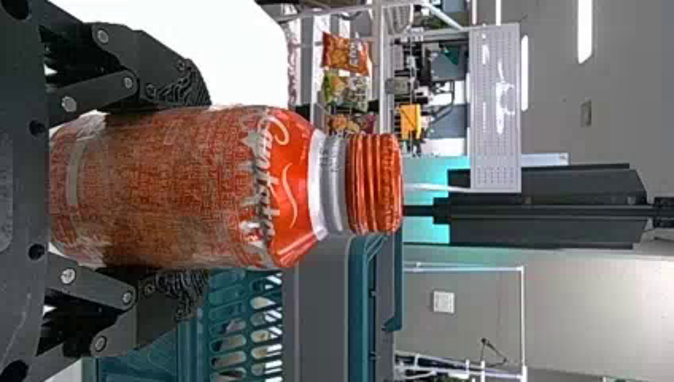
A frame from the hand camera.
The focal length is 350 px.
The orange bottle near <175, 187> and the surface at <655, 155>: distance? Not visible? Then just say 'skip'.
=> Approx. 373 cm.
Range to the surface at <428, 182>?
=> Approx. 210 cm.
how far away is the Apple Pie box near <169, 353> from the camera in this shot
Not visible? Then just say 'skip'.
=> skip
